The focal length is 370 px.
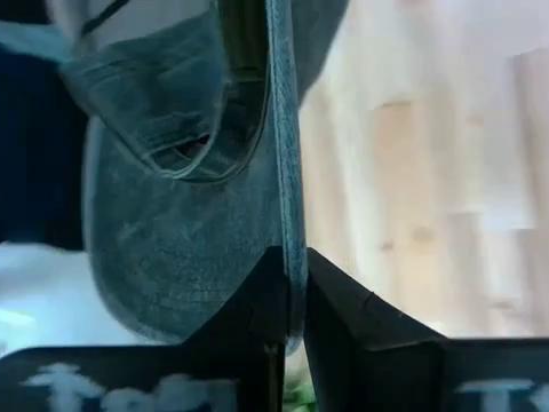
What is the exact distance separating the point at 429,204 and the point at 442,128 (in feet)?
0.25

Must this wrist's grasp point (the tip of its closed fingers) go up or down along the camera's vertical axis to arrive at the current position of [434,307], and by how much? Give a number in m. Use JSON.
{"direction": "down", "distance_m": 0.090}

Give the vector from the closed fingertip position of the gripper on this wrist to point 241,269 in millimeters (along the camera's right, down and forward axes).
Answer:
(-21, 8, 43)

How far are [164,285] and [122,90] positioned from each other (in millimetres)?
99

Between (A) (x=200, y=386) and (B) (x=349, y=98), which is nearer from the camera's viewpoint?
(A) (x=200, y=386)

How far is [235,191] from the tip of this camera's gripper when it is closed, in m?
0.06

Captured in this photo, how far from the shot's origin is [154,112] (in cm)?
18.5

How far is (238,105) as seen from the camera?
153mm

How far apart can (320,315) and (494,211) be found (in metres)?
0.34

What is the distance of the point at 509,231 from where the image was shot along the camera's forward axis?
0.35m

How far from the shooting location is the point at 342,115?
0.43 meters

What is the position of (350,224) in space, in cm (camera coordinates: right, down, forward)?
(9.0, 2.2, 44.5)

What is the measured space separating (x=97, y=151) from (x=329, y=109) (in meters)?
0.31

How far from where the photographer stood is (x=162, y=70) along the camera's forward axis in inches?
7.24

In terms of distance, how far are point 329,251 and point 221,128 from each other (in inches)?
13.12

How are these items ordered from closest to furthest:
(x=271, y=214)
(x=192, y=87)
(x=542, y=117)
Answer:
(x=271, y=214)
(x=192, y=87)
(x=542, y=117)

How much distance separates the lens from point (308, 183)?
471mm

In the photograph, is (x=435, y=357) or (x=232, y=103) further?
(x=232, y=103)

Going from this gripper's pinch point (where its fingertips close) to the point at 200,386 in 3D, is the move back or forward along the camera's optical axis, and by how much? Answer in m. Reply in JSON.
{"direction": "back", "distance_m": 0.075}

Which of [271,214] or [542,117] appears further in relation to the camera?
[542,117]

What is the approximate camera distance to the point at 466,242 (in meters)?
0.38

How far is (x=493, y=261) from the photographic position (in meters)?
0.36

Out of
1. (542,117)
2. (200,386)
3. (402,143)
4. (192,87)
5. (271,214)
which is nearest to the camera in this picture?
(200,386)

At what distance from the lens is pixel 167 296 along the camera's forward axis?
16.9 cm

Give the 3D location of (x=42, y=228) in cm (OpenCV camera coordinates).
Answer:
(-44.2, 4.2, 69.1)

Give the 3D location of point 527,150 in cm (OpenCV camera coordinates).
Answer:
(22.7, -5.0, 33.8)

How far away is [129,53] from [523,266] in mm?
371
